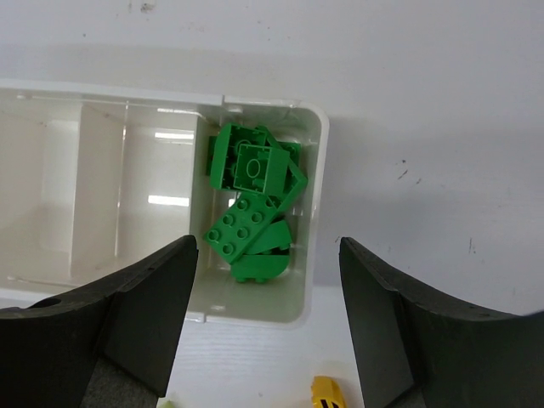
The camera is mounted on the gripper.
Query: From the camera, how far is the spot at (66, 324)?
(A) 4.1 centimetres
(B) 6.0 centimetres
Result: B
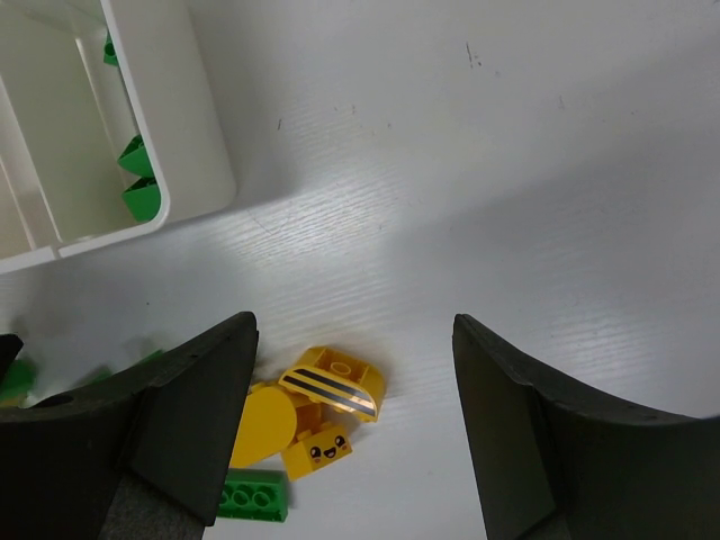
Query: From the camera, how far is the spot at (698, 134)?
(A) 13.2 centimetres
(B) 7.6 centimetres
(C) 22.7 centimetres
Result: C
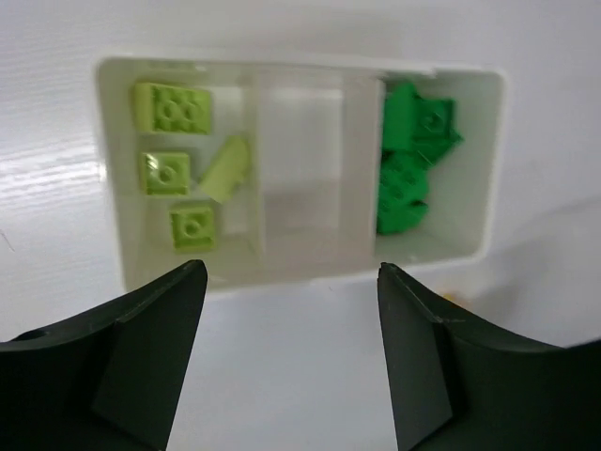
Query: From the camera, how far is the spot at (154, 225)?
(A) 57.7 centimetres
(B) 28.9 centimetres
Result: B
